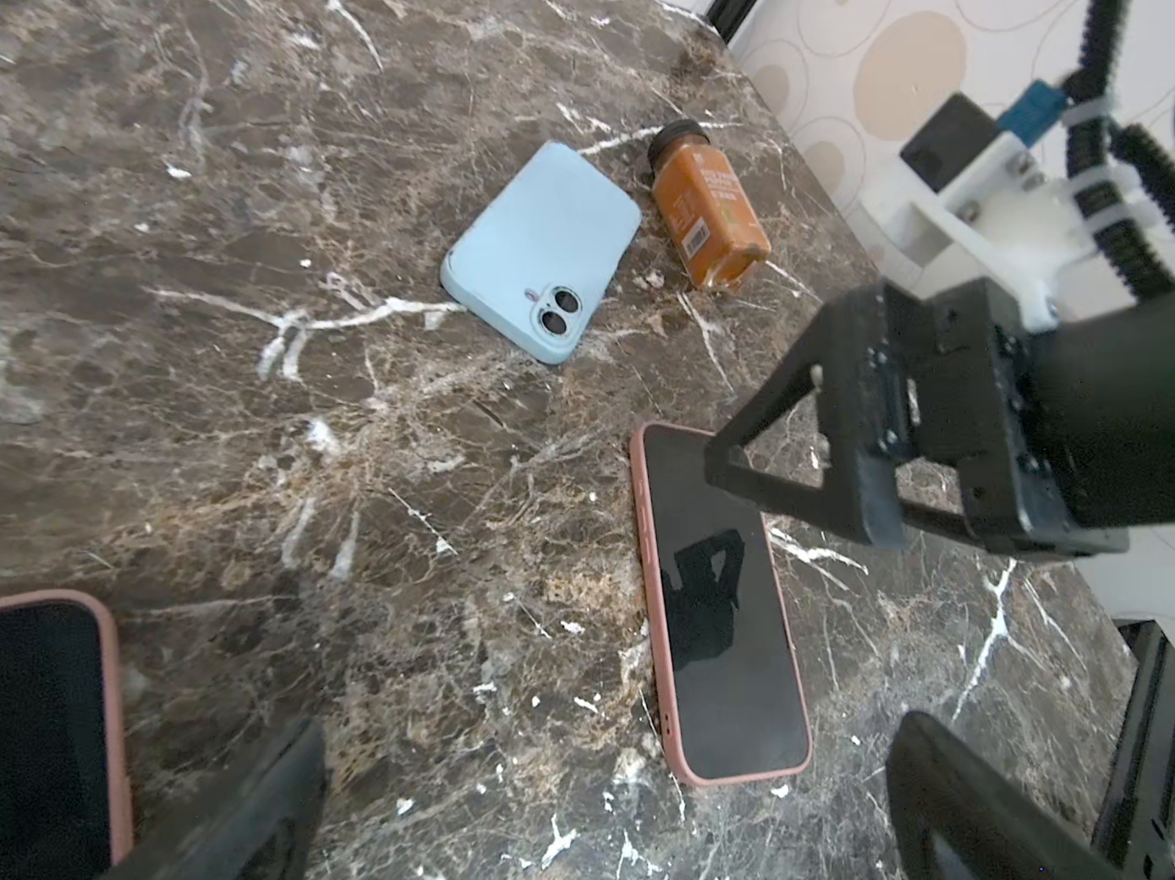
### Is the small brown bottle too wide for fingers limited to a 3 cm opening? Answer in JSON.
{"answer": true}

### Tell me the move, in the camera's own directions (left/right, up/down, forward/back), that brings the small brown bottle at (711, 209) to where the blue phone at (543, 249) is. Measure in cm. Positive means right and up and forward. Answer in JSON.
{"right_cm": -10.0, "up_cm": -3.9, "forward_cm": -5.1}

